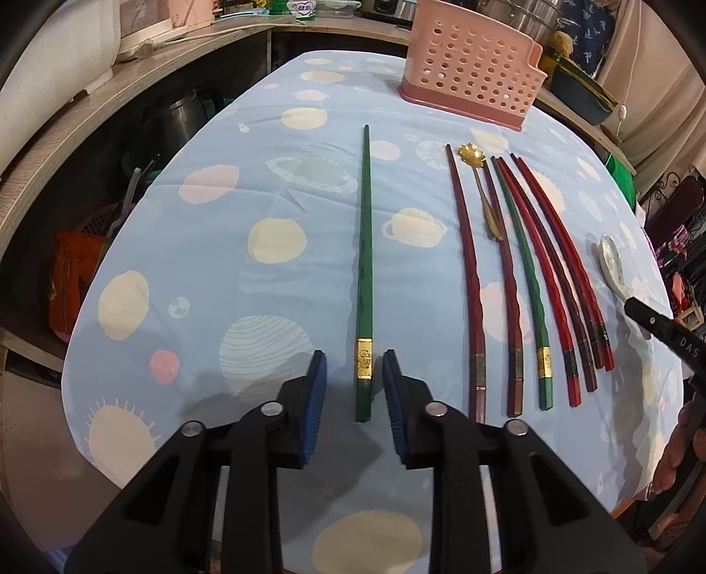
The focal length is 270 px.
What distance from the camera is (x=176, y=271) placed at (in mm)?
138

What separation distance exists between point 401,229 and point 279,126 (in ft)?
0.514

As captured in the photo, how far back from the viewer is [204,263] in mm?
143

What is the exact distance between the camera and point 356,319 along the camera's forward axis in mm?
139

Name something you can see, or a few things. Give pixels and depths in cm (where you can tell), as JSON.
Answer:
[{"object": "pink perforated holder", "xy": [471, 74], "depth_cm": 23.0}, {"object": "lone green chopstick", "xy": [365, 247], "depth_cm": 16.0}, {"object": "small gold spoon", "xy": [471, 152], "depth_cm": 21.8}, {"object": "counter", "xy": [133, 88]}]

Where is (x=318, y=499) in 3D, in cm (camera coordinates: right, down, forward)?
(-1.6, 9.7, 9.5)

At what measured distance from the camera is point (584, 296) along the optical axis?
163mm

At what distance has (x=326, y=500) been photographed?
95 mm

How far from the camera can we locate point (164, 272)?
137 mm

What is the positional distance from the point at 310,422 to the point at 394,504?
73 millimetres

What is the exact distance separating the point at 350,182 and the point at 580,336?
207mm

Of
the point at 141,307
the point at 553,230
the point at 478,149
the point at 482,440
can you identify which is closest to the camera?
the point at 482,440

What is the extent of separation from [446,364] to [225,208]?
0.167m

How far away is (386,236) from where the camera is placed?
6.53 inches

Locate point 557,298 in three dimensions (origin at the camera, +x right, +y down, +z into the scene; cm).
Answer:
(14.9, 0.8, 15.6)

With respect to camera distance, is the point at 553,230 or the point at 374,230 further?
the point at 553,230

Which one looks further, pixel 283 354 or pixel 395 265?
pixel 395 265

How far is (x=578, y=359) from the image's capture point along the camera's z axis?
14.0 cm
